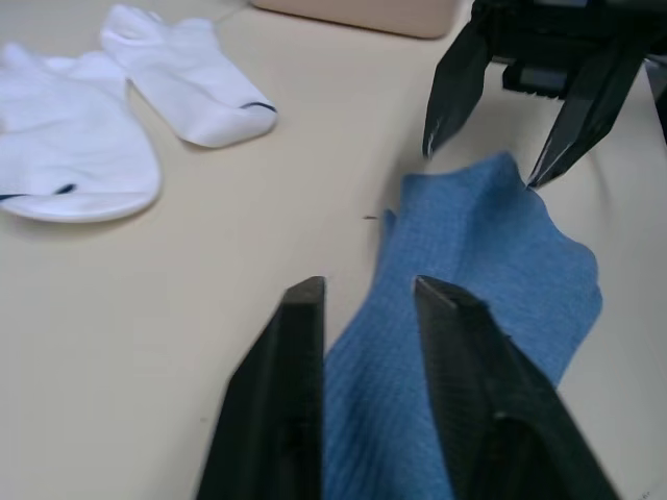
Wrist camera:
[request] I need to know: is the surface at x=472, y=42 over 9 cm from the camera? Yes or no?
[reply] Yes
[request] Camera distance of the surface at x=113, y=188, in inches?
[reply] About 8.9 in
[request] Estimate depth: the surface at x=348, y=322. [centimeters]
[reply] About 17.1 cm
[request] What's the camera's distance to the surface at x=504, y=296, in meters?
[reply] About 0.172 m
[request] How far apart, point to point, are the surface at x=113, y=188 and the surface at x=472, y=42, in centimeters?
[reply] About 19.5 cm
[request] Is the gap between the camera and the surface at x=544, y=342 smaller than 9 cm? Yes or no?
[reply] No
